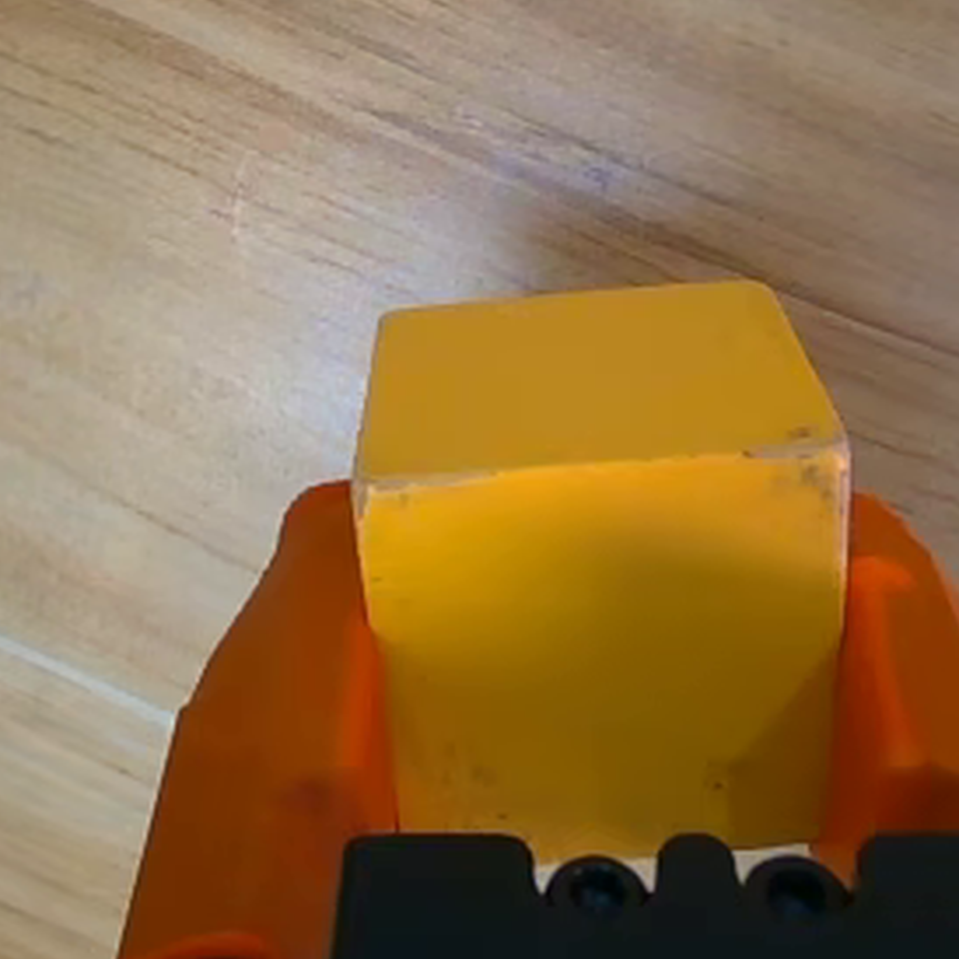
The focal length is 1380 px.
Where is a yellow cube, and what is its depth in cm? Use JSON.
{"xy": [603, 474], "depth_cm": 11.0}
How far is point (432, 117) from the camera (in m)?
0.18
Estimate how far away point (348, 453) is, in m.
0.20
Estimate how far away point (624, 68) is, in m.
0.18
